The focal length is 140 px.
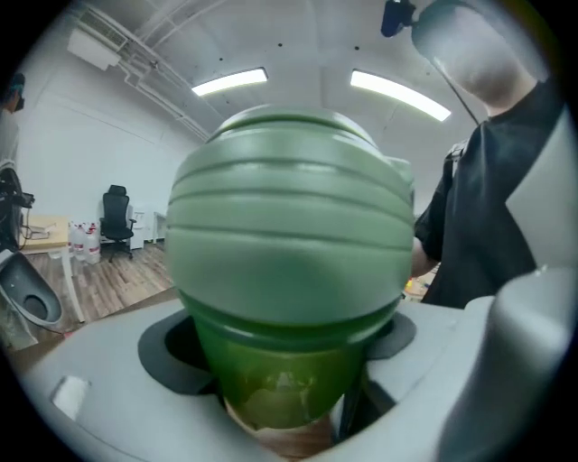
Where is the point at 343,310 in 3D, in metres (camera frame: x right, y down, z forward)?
(0.042, 0.060, 0.085)

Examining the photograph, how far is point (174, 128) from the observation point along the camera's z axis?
6.956 feet

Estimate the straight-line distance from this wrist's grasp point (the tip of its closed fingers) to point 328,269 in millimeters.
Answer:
42

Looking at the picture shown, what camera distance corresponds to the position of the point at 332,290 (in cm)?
8.4

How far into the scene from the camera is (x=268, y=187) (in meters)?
0.10

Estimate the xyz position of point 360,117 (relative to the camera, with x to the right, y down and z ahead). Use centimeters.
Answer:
(161.2, -238.5, 222.7)

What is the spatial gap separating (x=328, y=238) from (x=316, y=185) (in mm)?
42

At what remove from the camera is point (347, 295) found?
85mm

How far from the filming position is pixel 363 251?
8.7 cm

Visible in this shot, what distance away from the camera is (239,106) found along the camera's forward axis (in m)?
2.63

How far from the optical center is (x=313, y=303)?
0.08 metres

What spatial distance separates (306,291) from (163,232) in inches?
158.49

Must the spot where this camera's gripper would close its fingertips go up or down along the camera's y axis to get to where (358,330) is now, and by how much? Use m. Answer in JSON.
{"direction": "down", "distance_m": 0.032}

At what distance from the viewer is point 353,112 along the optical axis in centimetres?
214.9

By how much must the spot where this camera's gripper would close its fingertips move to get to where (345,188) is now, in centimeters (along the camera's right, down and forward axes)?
(3.9, -8.5, -0.9)

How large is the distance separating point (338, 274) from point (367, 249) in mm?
28

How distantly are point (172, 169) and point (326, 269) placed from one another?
3.87 m

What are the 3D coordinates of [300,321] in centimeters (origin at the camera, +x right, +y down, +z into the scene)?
(1.0, 6.6, 8.4)

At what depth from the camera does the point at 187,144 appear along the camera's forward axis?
8.615ft

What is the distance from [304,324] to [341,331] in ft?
0.11
